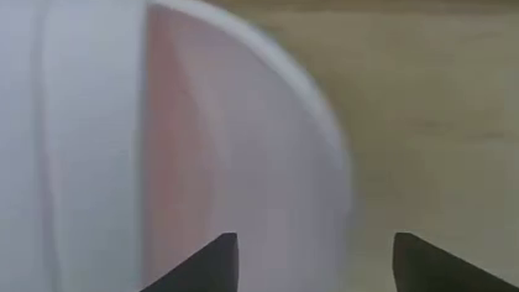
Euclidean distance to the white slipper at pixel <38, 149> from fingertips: 7.6 centimeters
